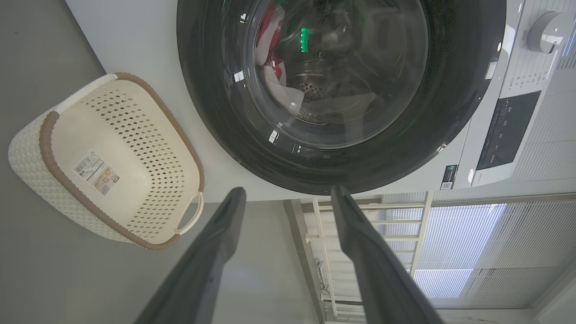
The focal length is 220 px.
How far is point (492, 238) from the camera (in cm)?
170.4
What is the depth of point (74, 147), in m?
0.391
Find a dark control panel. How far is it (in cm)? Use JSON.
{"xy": [504, 130], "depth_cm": 39.8}
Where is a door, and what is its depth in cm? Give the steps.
Position in the image: (206, 90)
Endpoints: (191, 97), (483, 97)
Span in the image = 483 - 191 = 292 px
True span ≈ 47.2 cm
Distance = focal length · true span / span in the image = 220 · 47.2 / 292 = 35.6 cm
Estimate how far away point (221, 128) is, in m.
0.415
